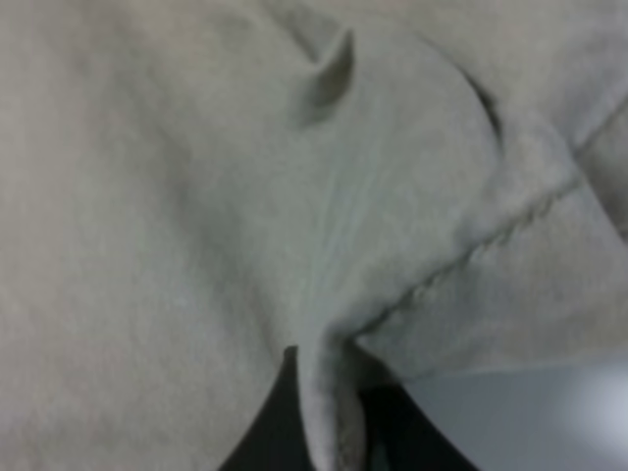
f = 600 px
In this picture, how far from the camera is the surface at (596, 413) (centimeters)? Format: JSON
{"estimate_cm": 15.0}
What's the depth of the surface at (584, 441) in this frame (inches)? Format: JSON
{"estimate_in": 5.9}
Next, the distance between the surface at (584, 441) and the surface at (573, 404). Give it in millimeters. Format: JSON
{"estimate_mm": 9}
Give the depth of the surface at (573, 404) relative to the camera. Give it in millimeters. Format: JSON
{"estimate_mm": 152}
